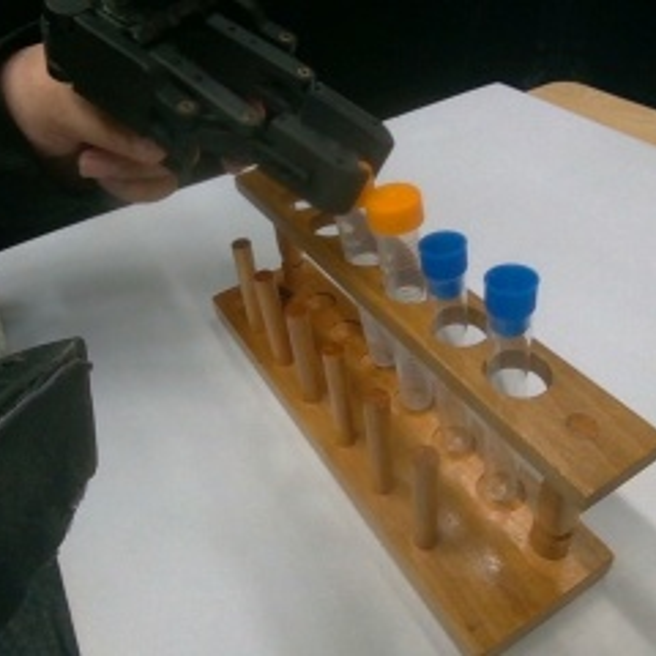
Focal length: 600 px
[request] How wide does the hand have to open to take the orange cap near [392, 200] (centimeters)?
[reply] Approx. 2.0 centimeters.
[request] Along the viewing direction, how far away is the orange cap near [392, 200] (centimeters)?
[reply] Approx. 21.4 centimeters.
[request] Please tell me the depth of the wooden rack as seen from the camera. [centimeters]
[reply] Approx. 22.5 centimeters.
